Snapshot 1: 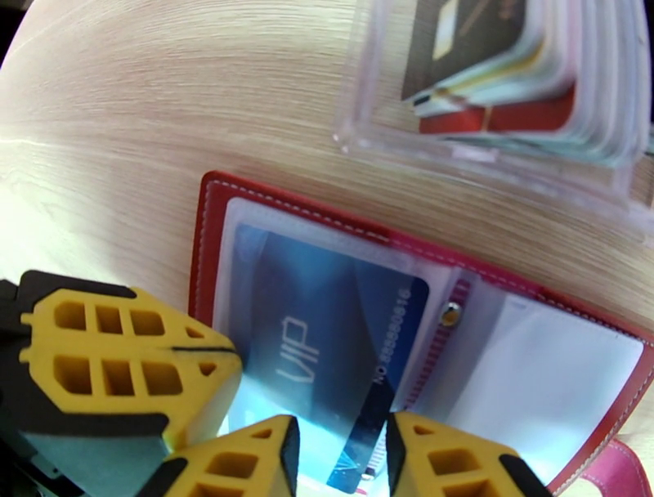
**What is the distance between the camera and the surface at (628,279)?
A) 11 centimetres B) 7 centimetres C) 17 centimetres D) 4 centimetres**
B

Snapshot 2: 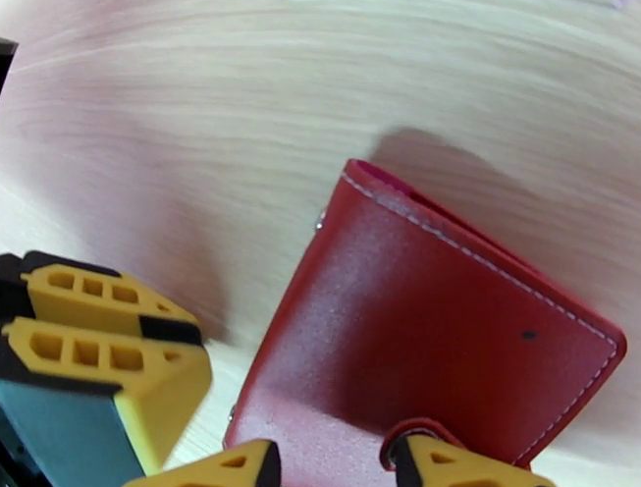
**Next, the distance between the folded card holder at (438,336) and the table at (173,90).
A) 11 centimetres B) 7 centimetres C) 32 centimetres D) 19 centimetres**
A

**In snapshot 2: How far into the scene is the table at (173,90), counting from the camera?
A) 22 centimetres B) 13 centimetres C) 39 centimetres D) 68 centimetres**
B

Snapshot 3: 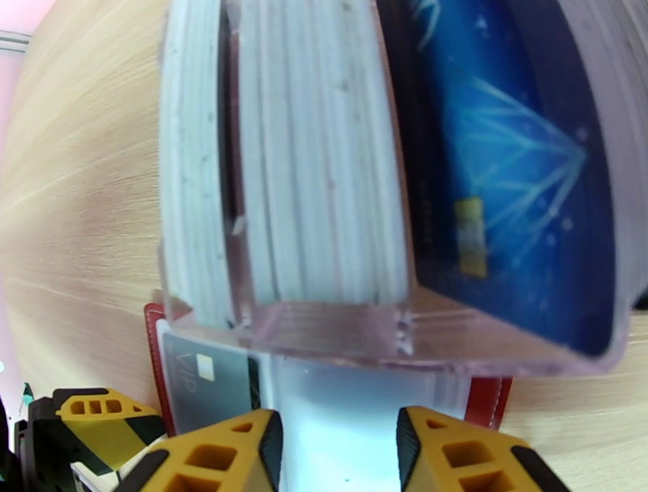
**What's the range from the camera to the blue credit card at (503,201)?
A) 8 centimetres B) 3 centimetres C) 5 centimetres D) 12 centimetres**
B

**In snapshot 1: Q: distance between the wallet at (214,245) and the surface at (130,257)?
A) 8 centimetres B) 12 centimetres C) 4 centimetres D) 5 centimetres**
D

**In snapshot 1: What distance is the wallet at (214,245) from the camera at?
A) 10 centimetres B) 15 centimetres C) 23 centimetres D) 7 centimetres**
A

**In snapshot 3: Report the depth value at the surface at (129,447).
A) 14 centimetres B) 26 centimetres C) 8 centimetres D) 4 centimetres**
A

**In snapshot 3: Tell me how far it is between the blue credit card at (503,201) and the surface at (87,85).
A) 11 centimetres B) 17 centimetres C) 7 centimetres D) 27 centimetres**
D

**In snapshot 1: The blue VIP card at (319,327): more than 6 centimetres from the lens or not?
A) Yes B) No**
A

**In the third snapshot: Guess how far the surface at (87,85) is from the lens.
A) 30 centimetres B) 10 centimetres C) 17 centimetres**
C

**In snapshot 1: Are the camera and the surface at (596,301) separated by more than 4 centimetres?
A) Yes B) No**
A

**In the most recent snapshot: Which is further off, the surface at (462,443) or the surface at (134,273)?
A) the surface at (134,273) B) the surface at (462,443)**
A

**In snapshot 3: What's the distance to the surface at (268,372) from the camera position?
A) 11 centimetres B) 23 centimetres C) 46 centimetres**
A

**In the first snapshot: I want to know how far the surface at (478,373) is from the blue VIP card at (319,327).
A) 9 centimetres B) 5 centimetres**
B

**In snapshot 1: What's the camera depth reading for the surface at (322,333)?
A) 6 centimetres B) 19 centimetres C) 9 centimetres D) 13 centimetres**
C

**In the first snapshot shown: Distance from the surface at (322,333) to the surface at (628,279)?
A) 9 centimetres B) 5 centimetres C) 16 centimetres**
A

